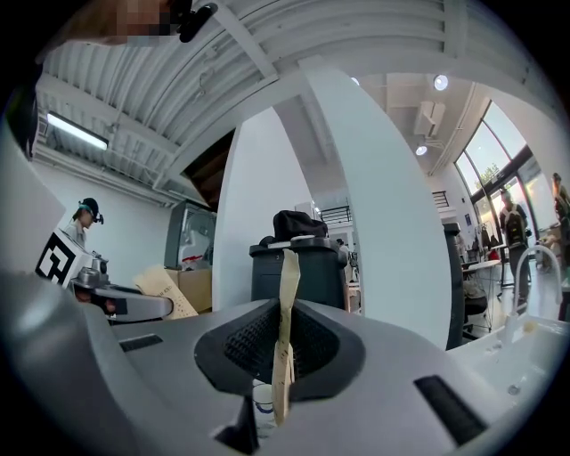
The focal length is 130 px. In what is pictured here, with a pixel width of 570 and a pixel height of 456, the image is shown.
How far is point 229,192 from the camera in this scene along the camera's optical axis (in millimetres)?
926

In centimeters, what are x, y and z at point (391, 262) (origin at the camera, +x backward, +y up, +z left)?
(-24.2, -6.5, -22.6)

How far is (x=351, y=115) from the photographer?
362 millimetres

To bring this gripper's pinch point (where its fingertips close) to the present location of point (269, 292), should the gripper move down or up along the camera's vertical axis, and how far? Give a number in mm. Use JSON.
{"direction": "down", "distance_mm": 275}

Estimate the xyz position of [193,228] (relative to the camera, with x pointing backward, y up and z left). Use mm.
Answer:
(-1456, 43, 1112)

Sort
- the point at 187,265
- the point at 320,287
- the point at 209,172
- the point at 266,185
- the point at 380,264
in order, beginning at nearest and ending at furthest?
the point at 380,264, the point at 320,287, the point at 187,265, the point at 266,185, the point at 209,172

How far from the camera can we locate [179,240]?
1.29 metres

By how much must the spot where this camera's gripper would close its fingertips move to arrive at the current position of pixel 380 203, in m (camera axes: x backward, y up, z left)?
(-0.170, 0.120, -0.232)

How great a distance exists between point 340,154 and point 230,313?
1.447 feet

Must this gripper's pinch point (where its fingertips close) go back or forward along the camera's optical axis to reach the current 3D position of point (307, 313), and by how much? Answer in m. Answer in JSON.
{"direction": "back", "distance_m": 0.026}

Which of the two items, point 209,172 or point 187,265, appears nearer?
point 187,265

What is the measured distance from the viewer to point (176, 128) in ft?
4.09

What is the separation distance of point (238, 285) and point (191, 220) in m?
1.12

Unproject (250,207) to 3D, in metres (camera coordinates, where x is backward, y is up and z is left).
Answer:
(-1.128, 0.206, 0.298)

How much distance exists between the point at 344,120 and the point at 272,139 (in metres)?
1.81

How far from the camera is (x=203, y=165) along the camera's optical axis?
178.9 cm

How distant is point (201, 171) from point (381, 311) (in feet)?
8.33

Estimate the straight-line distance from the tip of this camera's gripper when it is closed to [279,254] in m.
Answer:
0.62

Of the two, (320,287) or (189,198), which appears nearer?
(320,287)

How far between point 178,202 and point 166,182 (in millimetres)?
603

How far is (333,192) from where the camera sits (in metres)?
6.03

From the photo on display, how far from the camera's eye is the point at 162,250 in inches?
94.69

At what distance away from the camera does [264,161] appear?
1.46 m

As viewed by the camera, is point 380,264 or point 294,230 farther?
point 294,230

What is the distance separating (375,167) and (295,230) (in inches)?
21.51

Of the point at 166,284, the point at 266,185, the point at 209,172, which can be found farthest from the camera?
the point at 209,172

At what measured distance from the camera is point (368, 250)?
270 millimetres
